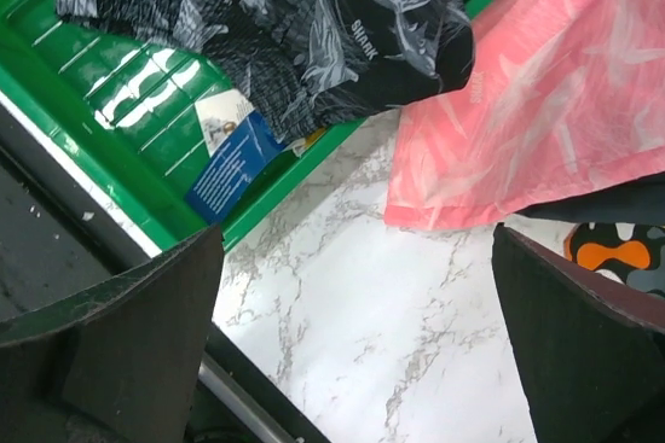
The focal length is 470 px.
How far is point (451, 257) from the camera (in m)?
0.386
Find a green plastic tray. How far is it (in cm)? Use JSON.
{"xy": [111, 98], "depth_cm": 34.3}
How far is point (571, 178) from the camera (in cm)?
25.0
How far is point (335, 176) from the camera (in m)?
0.372
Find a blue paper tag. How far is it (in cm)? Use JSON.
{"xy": [248, 150], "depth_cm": 33.0}
